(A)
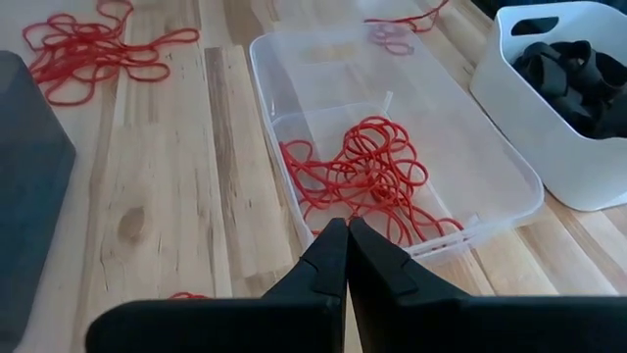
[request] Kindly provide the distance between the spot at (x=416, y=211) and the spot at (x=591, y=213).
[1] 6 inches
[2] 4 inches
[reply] 1
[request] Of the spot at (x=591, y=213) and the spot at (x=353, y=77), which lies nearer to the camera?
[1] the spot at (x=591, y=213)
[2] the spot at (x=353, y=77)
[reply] 1
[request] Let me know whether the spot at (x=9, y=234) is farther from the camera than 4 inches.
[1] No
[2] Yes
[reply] 2
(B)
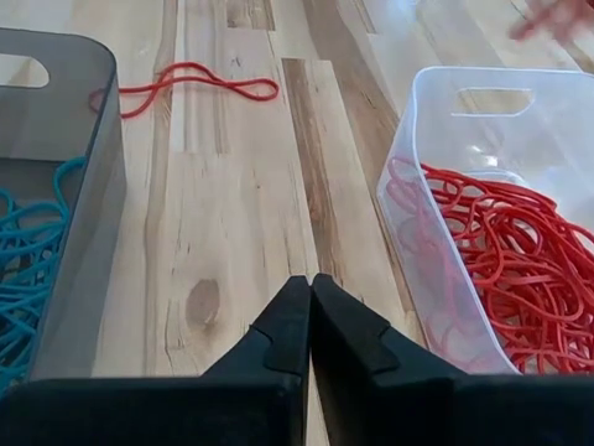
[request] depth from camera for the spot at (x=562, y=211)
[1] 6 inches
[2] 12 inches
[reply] 2
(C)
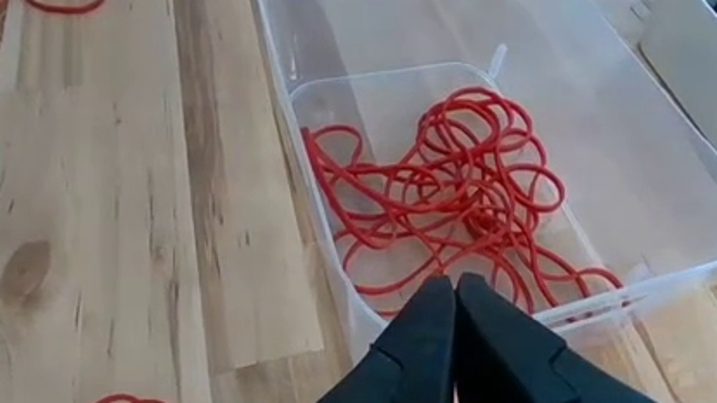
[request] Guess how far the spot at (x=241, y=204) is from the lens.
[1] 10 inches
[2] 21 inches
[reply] 1
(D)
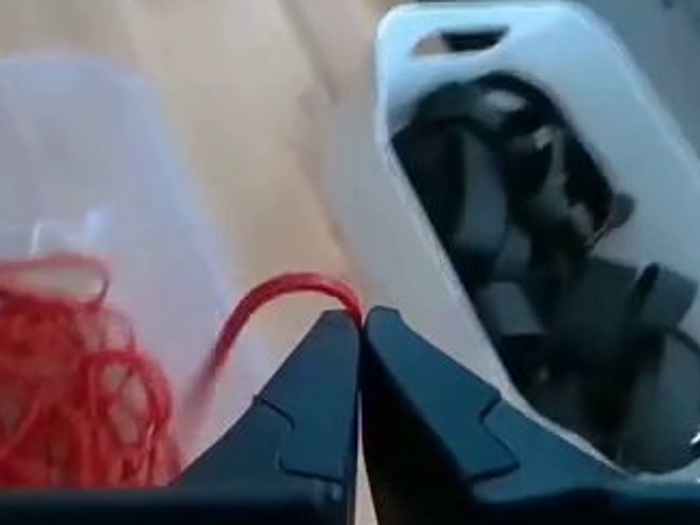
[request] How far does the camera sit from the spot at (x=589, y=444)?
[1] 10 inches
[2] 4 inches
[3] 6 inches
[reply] 1
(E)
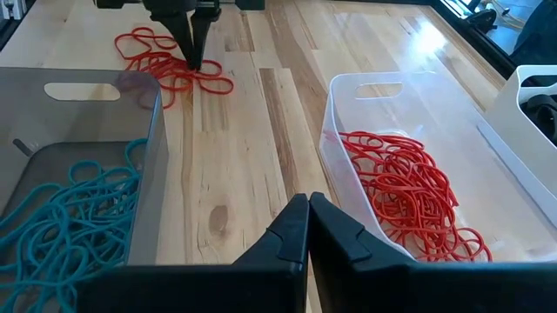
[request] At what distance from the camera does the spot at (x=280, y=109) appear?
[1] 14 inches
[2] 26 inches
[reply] 1
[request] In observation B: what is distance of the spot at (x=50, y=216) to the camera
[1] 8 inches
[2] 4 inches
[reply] 1
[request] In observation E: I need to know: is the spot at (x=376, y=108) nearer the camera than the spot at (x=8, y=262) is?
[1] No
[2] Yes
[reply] 1
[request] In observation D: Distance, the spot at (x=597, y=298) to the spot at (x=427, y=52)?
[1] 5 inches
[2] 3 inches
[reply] 1
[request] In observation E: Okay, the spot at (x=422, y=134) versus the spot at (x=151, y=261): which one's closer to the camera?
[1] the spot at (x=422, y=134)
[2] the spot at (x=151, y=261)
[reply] 2
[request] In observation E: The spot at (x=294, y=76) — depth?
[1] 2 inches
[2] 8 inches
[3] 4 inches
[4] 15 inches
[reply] 4
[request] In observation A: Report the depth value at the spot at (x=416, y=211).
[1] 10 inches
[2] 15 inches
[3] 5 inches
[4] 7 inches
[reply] 1
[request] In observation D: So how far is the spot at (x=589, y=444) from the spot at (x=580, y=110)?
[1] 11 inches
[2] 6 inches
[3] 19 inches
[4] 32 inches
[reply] 2
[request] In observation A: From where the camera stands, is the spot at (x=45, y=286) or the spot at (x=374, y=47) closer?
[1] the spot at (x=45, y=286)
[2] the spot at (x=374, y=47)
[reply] 1
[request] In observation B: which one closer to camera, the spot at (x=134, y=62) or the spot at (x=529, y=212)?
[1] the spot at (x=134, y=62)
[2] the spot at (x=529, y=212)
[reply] 2
